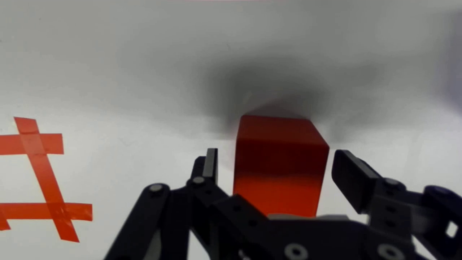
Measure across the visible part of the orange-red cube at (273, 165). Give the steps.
Actual size: about 5.0 cm
Opposite edges: (234, 163), (325, 169)
Size in the image = sqrt((325 - 234)^2 + (169 - 163)^2) = 91 px
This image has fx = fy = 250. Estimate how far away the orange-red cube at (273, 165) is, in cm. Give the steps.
Depth = focal length * actual size / size in the image = 250 * 5.0 / 91 = 13.7 cm
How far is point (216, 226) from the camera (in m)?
0.095
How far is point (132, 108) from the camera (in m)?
0.187
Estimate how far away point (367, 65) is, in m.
0.162
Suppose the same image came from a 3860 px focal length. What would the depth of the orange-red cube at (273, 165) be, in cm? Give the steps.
Depth = focal length * actual size / size in the image = 3860 * 5.0 / 91 = 212.1 cm
